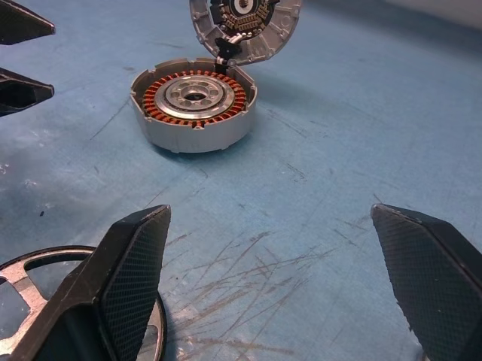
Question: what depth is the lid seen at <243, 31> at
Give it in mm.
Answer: 245 mm, roughly.

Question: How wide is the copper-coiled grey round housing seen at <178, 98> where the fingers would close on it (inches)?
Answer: Maybe 3.4 in.

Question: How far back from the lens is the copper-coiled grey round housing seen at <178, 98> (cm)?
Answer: That's 22.8 cm.

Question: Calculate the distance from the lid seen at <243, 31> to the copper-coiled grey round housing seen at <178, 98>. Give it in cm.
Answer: Just about 8.1 cm.

